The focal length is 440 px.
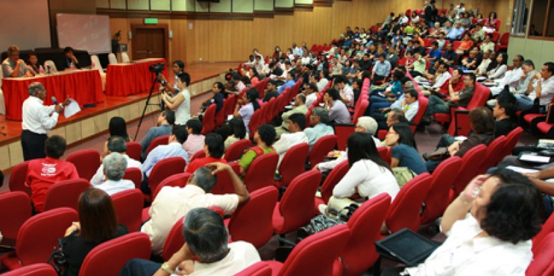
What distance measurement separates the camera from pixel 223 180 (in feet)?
12.6

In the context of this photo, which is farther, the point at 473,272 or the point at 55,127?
the point at 55,127

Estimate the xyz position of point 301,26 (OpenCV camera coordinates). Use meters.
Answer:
(1.26, -5.64, 22.23)

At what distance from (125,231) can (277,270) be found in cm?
84

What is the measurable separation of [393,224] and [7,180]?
5192 millimetres

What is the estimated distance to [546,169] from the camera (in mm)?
3244

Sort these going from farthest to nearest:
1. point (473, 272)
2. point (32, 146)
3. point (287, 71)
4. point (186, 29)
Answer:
point (186, 29) → point (287, 71) → point (32, 146) → point (473, 272)

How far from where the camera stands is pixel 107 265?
79.6 inches

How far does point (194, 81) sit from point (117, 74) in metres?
3.29

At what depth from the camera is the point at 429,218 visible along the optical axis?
3.33 m

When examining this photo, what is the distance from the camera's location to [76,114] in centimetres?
754

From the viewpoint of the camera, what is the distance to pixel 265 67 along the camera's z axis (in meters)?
15.0

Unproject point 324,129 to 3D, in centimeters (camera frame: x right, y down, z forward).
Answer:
(55, -10, 517)

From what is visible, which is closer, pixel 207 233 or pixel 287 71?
pixel 207 233

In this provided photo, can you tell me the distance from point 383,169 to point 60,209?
2.12 m

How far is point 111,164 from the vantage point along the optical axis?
3156mm

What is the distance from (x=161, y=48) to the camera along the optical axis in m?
16.9

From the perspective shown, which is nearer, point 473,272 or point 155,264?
point 473,272

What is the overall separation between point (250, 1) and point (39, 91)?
15.1 meters

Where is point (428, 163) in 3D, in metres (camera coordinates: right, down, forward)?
(1.53, 0.25, 4.42)

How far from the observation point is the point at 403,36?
18250 mm

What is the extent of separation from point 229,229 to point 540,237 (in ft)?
5.73

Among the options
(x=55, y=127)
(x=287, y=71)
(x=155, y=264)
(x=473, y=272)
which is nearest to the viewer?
(x=473, y=272)
